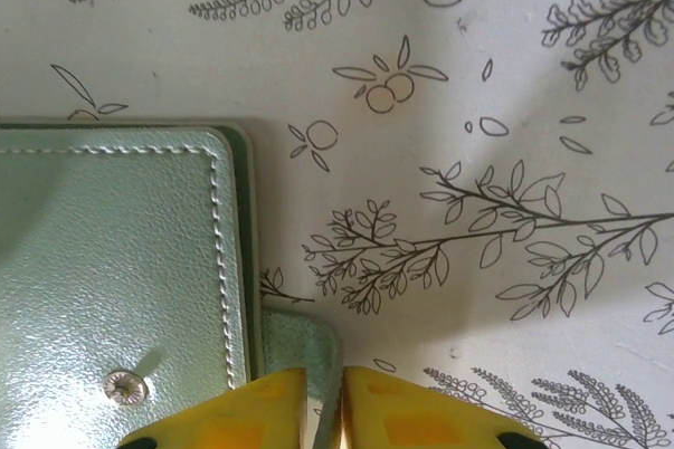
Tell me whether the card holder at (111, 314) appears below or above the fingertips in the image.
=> above
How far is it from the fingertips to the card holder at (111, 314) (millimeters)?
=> 47 millimeters
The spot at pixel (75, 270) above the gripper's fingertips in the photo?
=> yes
